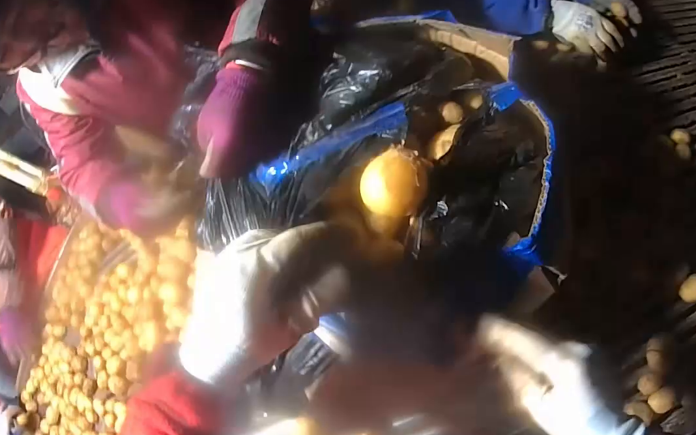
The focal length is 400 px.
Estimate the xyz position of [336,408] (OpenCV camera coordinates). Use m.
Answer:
(-0.017, 0.196, 0.386)

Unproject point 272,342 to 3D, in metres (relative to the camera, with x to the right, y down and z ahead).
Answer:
(-0.051, 0.079, 0.252)

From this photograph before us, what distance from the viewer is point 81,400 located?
0.73 m

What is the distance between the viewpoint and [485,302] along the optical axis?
0.33 metres

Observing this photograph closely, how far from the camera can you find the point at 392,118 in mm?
414

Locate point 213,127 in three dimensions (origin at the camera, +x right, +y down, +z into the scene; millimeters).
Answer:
(-149, -102, 421)

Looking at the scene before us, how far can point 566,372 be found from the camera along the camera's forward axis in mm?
248

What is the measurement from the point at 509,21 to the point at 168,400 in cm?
75.3

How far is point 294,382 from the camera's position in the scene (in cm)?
39.2

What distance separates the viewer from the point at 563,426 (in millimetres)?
245

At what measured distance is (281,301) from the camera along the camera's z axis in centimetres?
25.6

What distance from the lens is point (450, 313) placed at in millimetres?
331

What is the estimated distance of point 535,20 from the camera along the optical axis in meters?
0.60
